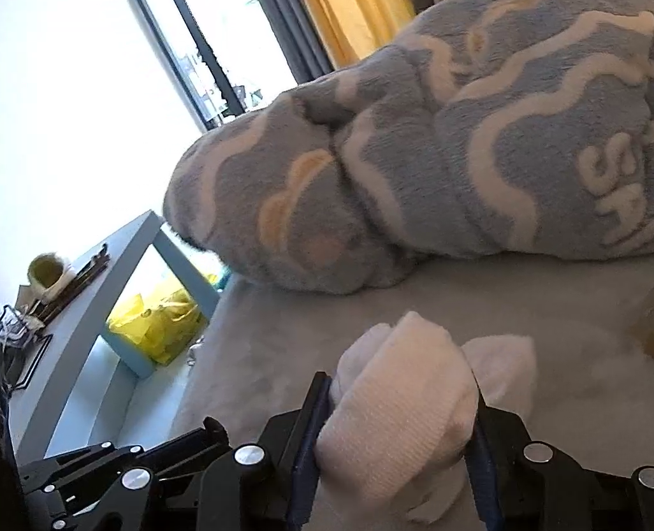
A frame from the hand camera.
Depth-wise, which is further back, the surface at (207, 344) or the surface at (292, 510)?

The surface at (207, 344) is further away.

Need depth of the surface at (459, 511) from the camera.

Its depth is about 5.8 in.

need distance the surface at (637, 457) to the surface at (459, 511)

Estimated: 3.5 in.

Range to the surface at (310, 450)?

It's about 3.4 in away.

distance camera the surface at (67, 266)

The surface at (67, 266) sits about 27.7 in away.

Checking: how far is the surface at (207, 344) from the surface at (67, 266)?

Roughly 22.6 in.

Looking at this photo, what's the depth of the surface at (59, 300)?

Its depth is about 27.0 in.

